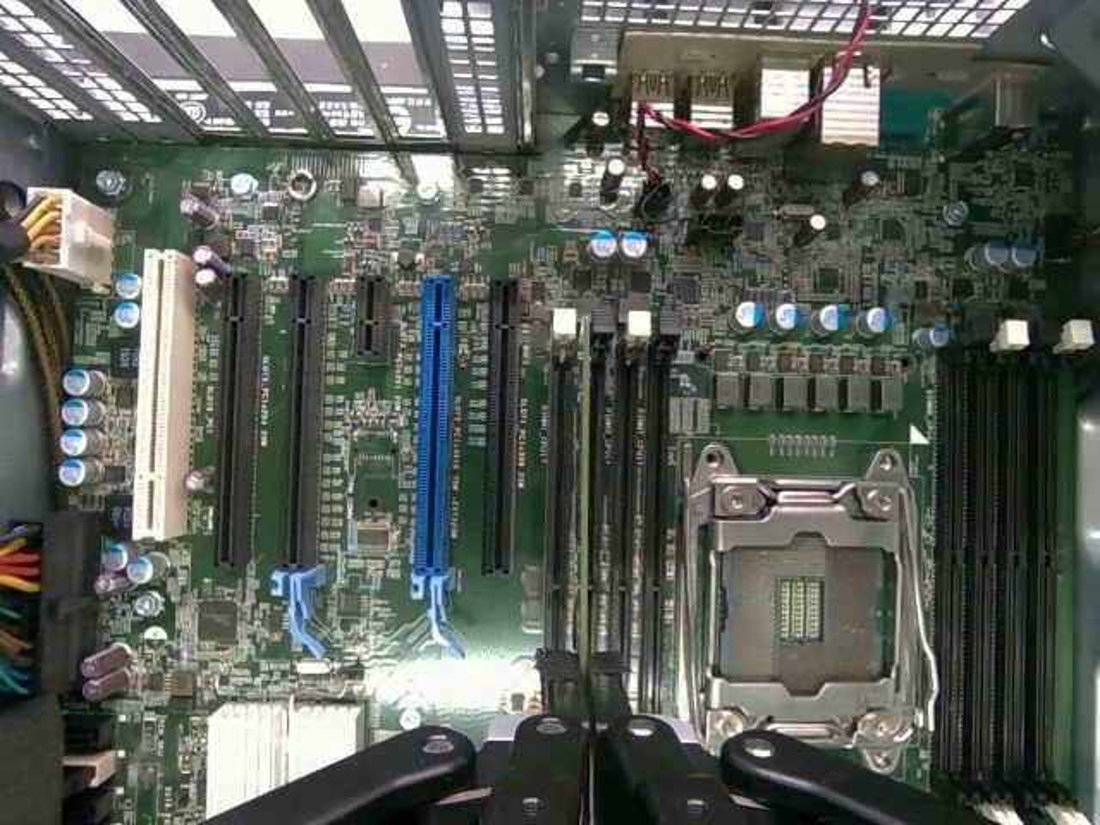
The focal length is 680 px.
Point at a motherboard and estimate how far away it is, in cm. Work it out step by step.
Location: (490, 413)
Endpoints: (84, 485), (1071, 483)
Apparent size = √((1071 - 84)² + (485 - 483)²) = 987 px
Physical size ≈ 31.4 cm
Distance from the camera = focal length · physical size / apparent size = 680 · 31.4 / 987 = 21.6 cm
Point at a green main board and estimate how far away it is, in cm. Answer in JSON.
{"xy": [521, 219], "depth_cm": 21.6}
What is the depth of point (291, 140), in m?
0.211
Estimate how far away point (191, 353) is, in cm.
20.9
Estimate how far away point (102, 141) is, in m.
0.213
